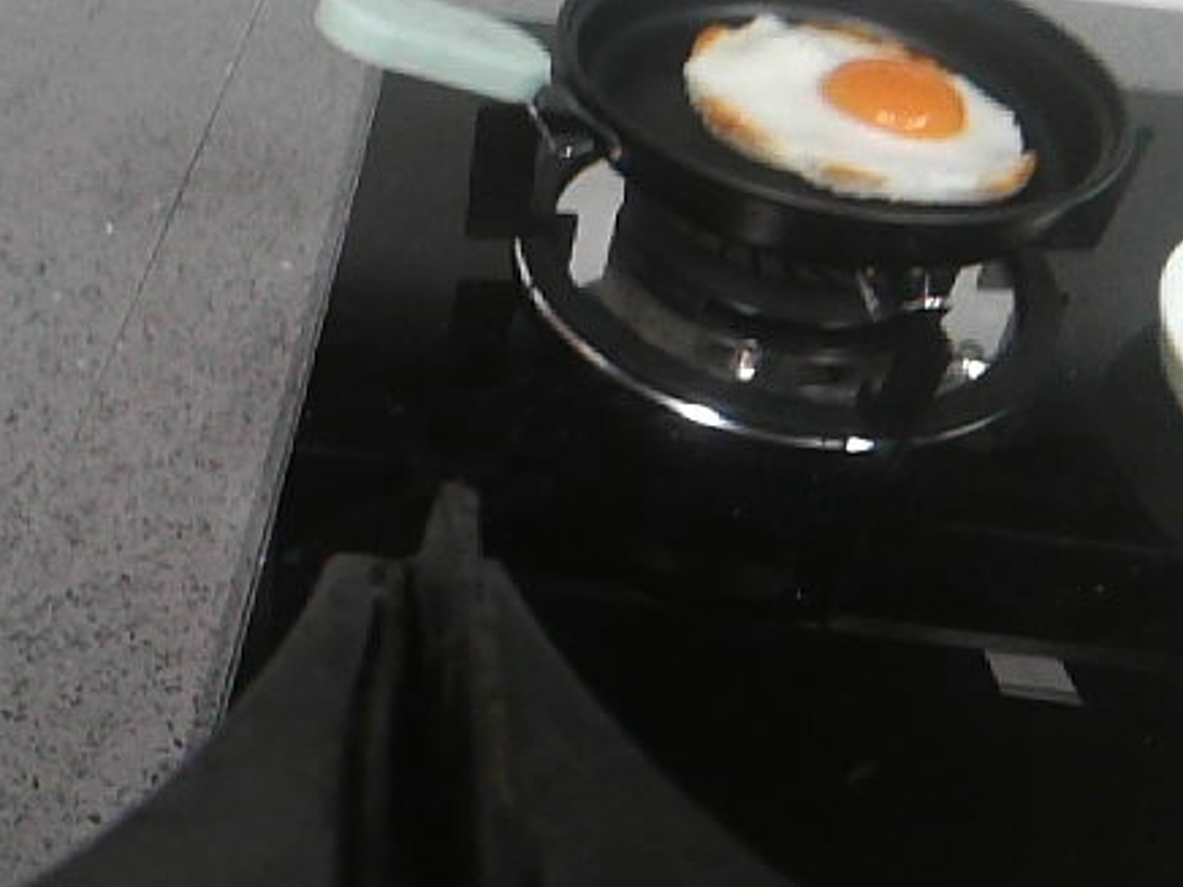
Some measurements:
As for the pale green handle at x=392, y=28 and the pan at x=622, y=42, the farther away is the pan.
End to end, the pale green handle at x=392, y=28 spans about six centimetres.
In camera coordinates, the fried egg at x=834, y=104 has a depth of forty centimetres.
